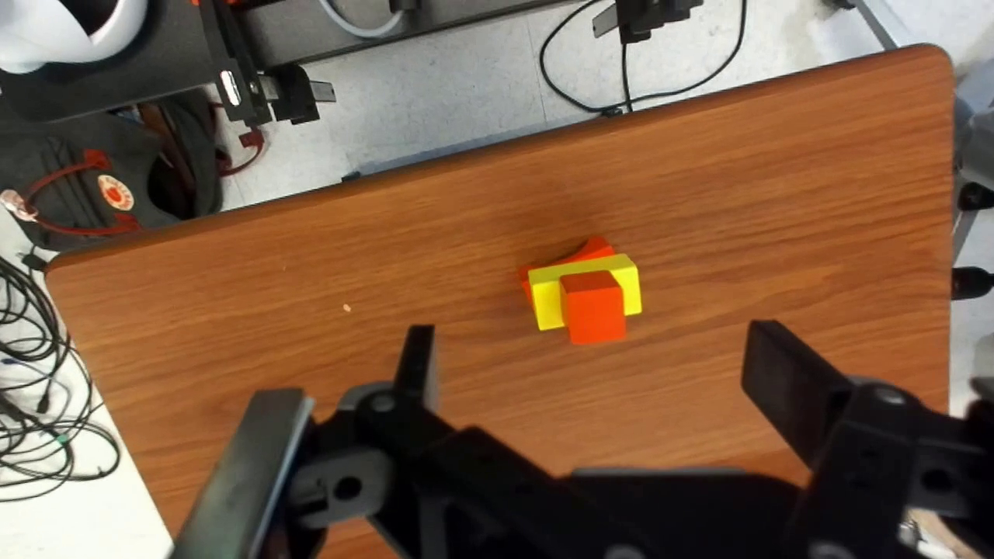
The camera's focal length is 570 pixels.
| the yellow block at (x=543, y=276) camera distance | 0.337 m |
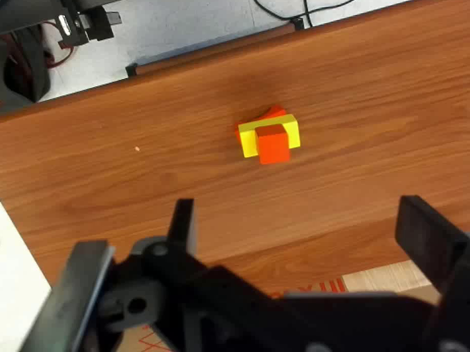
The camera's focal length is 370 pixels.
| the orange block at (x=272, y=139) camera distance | 0.363 m |
